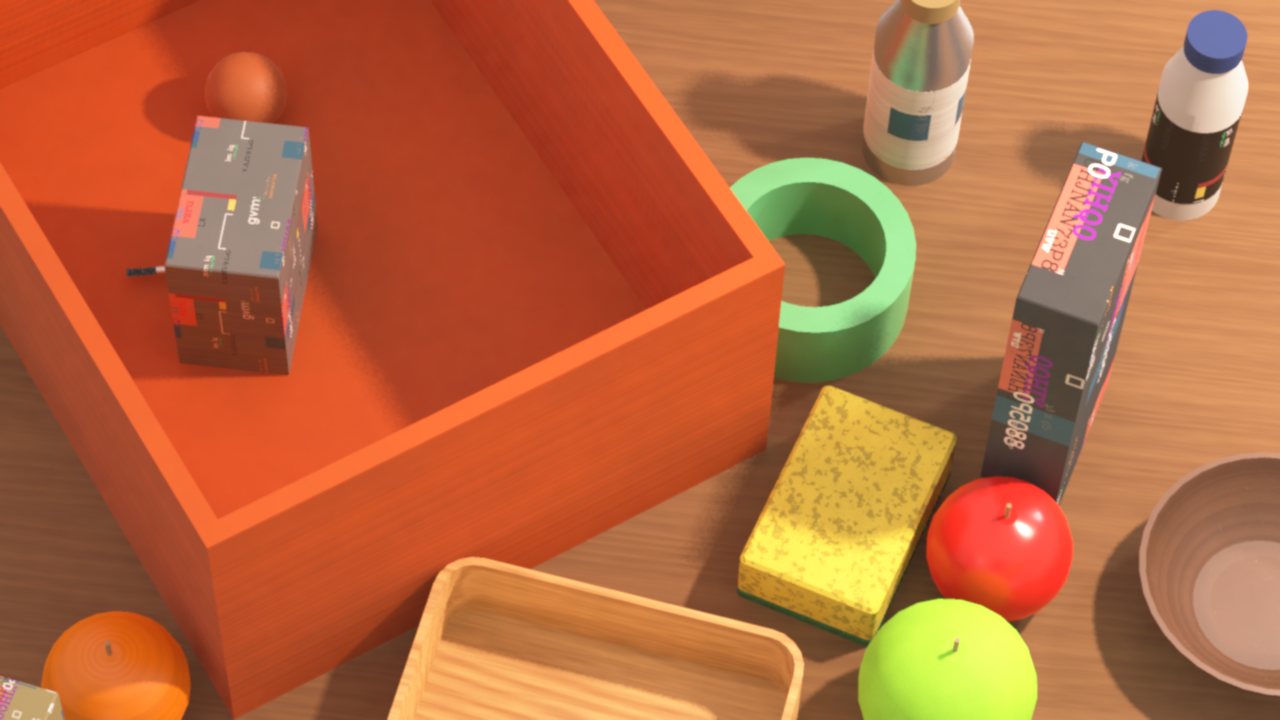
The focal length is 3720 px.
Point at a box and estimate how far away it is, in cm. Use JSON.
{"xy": [1069, 320], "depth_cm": 169.3}
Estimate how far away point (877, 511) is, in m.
1.81
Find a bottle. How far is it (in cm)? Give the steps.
Position in the image: (1197, 116)
Edge pixels: (1155, 104), (1237, 125)
Span in pixels = √((1237 - 1155)² + (125 - 104)²) = 85 px
Physical span ≈ 4.3 cm
Depth = focal length × physical span / span in pixels = 3720 × 4.3 / 85 = 188.2 cm
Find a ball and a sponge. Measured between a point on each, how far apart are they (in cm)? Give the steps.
Ball: at (246, 89), depth ≈ 192.8 cm
Sponge: at (846, 515), depth ≈ 180.9 cm
Gap in the image plane ≈ 37.3 cm
Depth gap = 192.8 - 180.9 = 11.9 cm
Distance = √(gap in the image plane² + depth gap²) = √(37.3² + 11.9²) = 39.2 cm
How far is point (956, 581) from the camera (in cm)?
178.3
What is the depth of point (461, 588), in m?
1.79
